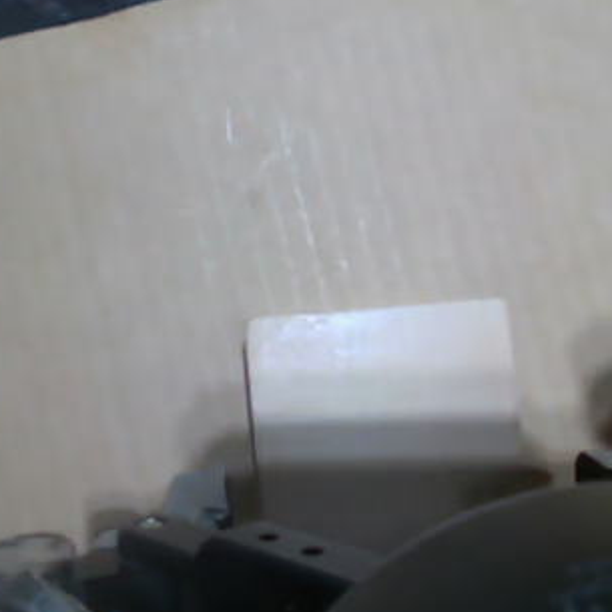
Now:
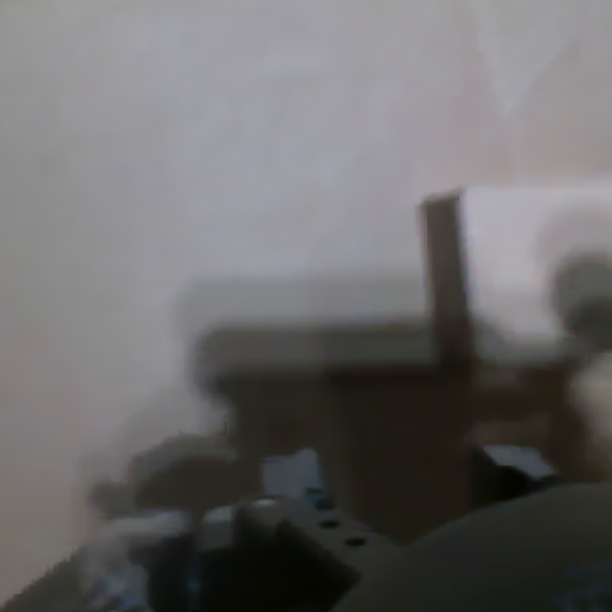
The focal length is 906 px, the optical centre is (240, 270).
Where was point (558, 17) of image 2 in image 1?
out of view
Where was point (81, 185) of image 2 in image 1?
[288, 221]
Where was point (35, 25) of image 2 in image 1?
[237, 31]
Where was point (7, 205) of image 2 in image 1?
[197, 245]
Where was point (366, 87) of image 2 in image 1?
out of view
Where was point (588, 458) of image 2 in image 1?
out of view
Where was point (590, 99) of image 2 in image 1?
out of view
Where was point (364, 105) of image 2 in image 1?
out of view
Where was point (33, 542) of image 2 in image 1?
out of view
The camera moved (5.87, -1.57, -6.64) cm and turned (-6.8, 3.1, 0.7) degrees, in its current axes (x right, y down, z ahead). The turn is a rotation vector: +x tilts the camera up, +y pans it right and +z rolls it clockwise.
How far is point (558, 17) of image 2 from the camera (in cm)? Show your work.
Match in image 1: out of view, so can't triangulate
Depth by eye ≈ 33.5 cm
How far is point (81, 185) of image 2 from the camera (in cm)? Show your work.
Match in image 1: (288, 221)
Lens distortion: small
With the camera's turn undone = (288, 221) rotated by (6.8, -3.1, -0.7) degrees = (238, 112)
Parallax in x = 238 - 81 = 157 px
Pixels from centre = 238 - 240 = -2 px
Depth = (focal length * move right - pixels from centre * move ahead) / parallax = (906 * 5.87 - (-2) * (-6.64)) / 157 = (5318.22 - 13.28) / 157 = 5304.94 / 157 = 33.8 cm
